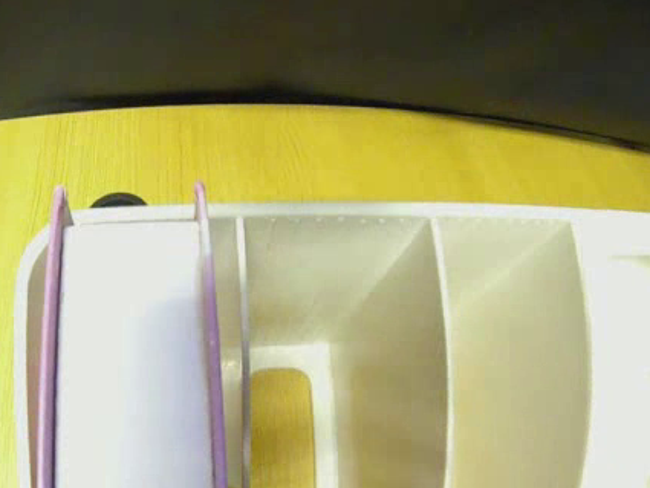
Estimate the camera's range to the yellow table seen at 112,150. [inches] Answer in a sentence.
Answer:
The depth of the yellow table seen at 112,150 is 14.4 inches.
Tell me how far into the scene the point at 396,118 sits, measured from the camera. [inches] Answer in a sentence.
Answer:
The distance from the camera to the point at 396,118 is 18.8 inches.
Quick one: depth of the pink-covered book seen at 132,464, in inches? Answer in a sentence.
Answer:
In this image, the depth of the pink-covered book seen at 132,464 is roughly 3.6 inches.
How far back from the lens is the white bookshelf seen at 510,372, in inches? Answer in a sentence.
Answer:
In camera coordinates, the white bookshelf seen at 510,372 has a depth of 10.2 inches.
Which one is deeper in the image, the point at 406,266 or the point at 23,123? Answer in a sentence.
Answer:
As for the point at 23,123 and the point at 406,266, the farther away is the point at 23,123.
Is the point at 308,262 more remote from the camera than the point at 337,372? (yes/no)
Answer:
no
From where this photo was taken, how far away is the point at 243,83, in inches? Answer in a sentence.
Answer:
The camera is separated from the point at 243,83 by 14.9 inches.
